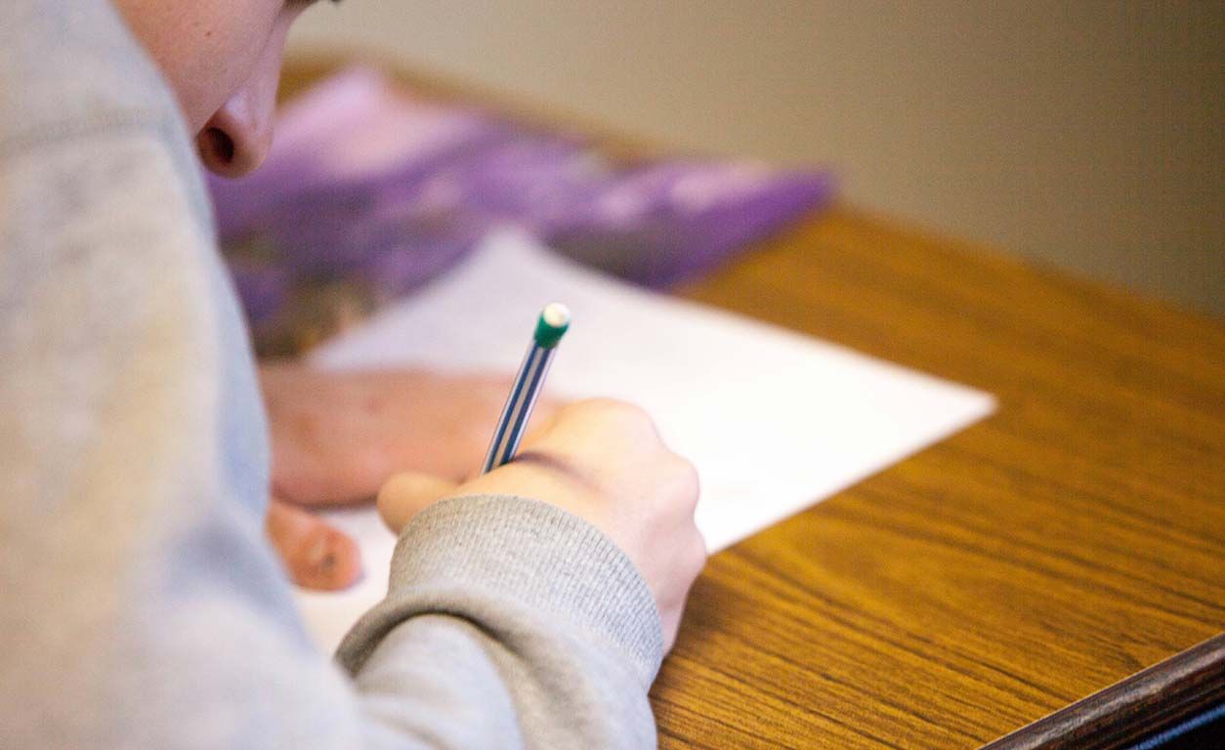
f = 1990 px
[request] What's the depth to the white paper under hand @ 671,370? Roughly is fine.
[reply] 31 in
[request] How far back from the lens is the point at 70,218? Roughly is fine.
[reply] 19 in
[request] Depth estimate for the pencil @ 527,386, please. Roughly is fine.
[reply] 23 in
[request] Depth to the point at 1181,584, please. Roughly is fine.
[reply] 25 in
[request] The point at 883,594 is how far from the camera? Roughly is fine.
[reply] 25 in
[request] What's the camera depth reading for the knit sleeve cuff @ 514,576? Roughly is fine.
[reply] 22 in
[request] Looking at this photo, what's the depth of the point at 841,635? Roughly is fine.
[reply] 24 in
